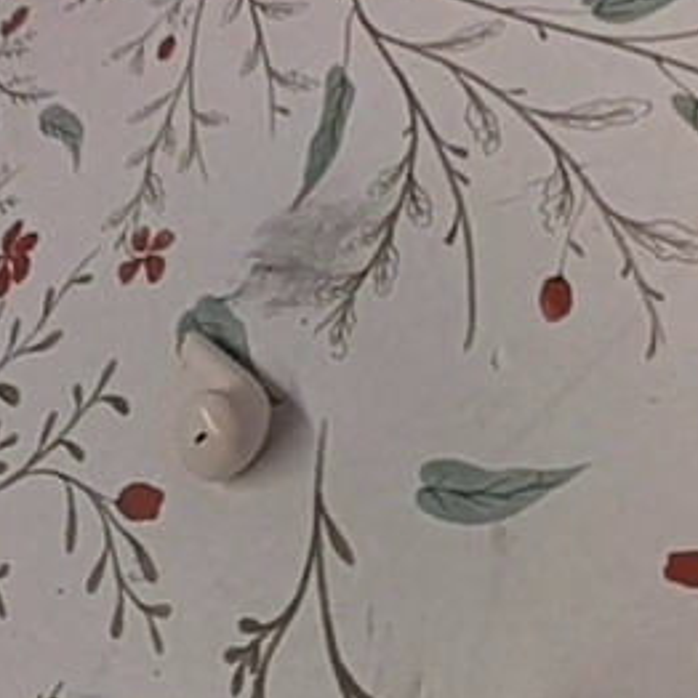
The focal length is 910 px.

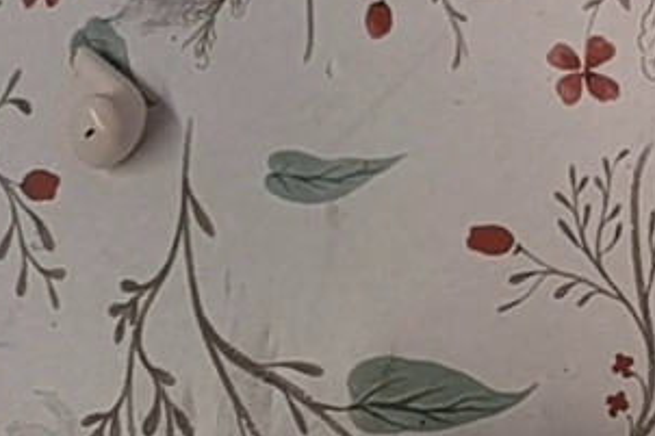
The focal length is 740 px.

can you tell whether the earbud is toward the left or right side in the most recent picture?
left
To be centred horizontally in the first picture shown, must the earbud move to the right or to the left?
right
